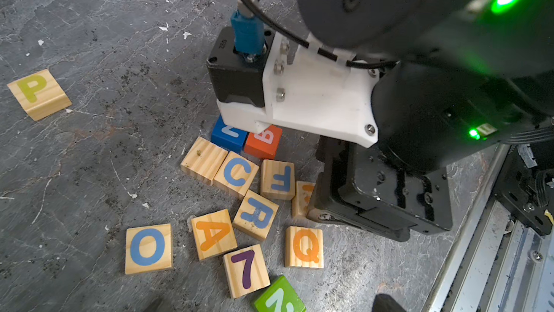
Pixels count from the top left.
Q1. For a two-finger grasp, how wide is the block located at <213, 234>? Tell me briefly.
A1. Something like 1.2 inches.

